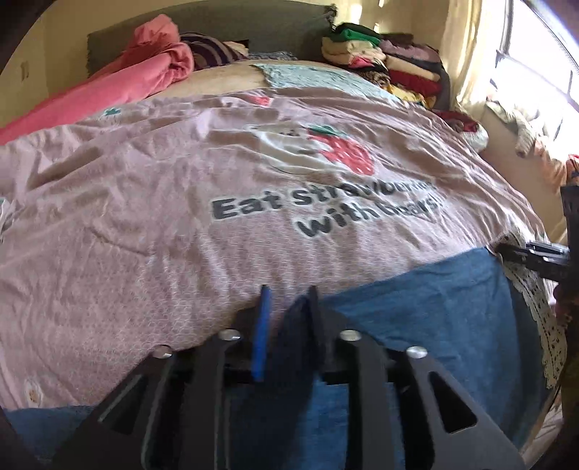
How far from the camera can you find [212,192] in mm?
173

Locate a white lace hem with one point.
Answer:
[543, 318]

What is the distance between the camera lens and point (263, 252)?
0.465 ft

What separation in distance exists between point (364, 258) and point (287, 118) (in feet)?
0.78

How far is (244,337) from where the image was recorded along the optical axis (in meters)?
0.08

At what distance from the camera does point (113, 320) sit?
0.324ft

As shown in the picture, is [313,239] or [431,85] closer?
[313,239]

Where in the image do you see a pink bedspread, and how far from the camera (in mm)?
(163, 216), 151 mm

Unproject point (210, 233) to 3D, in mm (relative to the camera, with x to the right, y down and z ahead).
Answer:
(-53, -3, 146)

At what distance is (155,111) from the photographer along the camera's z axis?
294mm

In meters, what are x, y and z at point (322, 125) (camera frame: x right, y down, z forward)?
(0.051, -0.161, 0.286)

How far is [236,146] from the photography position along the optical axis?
222mm

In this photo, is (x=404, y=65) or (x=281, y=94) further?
(x=404, y=65)

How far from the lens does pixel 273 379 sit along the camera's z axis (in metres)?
0.08

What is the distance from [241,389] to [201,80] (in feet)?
2.90

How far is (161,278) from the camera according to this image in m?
0.12

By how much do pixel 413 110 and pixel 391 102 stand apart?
0.231 feet

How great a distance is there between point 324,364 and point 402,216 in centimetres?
16.3

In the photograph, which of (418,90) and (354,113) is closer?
(354,113)

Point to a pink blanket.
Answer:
[119,83]
